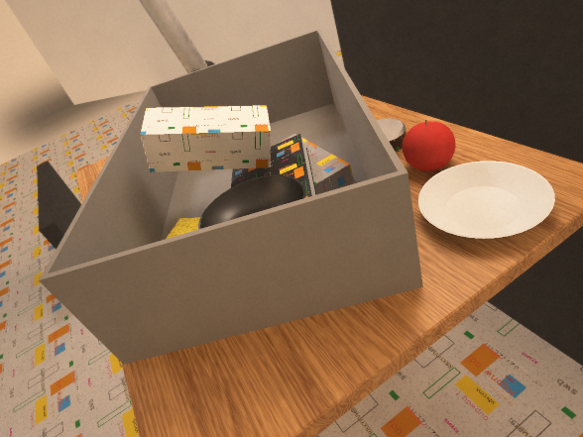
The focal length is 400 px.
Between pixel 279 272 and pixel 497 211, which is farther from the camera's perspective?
pixel 497 211

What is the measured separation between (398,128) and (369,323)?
391 millimetres

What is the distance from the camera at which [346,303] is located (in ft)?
1.622

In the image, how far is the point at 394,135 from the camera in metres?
0.707

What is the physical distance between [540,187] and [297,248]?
0.344 meters

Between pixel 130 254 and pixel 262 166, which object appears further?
pixel 262 166

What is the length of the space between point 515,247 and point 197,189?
0.582 m

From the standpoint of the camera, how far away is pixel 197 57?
100.4cm

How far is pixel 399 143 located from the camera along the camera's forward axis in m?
0.714

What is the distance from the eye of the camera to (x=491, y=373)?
122.3 cm

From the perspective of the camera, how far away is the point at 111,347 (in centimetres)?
50.7

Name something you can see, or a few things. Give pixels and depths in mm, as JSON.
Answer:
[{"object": "box", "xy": [206, 138], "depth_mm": 627}, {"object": "plate", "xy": [486, 199], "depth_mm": 565}]

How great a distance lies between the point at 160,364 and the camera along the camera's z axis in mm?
514

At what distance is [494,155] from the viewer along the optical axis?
0.642m

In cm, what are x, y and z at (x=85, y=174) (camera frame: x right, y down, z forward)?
(-54.9, -11.6, 107.3)

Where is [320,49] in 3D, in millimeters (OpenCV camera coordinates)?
(64, -369, 880)

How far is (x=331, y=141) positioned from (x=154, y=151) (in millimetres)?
356

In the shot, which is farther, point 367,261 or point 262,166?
point 262,166
